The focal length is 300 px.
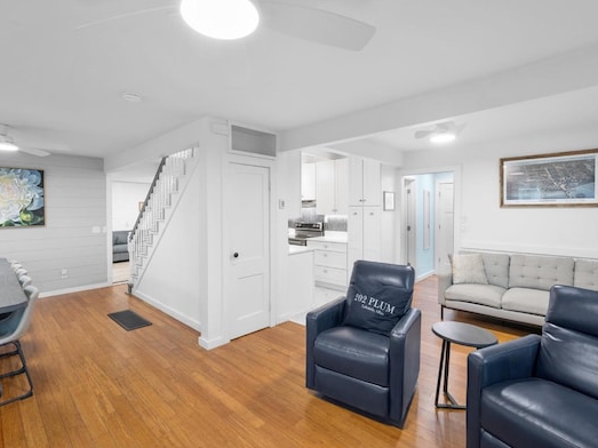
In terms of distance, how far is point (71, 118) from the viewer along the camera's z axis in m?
3.12

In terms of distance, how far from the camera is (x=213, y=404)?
2322 mm

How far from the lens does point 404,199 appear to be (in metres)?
5.89

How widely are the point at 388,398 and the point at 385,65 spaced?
227 cm

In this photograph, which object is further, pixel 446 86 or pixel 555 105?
pixel 555 105

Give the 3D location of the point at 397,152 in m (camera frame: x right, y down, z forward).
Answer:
(1.72, -1.27, 5.41)

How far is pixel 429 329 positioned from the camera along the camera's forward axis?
12.6ft

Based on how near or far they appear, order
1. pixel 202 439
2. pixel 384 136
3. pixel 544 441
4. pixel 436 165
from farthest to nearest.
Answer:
pixel 436 165, pixel 384 136, pixel 202 439, pixel 544 441

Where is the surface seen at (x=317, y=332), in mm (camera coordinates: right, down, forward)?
(137, 844, 2397)

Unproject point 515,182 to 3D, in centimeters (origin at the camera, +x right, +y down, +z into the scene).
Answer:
(307, -60, 450)

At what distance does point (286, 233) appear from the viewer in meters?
4.00

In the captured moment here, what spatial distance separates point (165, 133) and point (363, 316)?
10.7 feet

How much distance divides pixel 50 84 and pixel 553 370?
4037 millimetres

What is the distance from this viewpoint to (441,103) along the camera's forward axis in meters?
2.55

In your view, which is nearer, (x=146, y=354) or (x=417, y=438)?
(x=417, y=438)

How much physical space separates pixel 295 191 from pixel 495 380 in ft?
9.72

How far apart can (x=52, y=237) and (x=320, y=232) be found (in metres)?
4.95

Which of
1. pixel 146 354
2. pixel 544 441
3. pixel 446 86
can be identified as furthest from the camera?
pixel 146 354

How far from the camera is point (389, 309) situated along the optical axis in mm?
2492

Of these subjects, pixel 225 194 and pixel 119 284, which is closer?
pixel 225 194

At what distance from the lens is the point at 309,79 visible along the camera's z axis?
230 centimetres

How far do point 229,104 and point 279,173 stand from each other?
1254mm

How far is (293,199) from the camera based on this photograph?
4.14 m
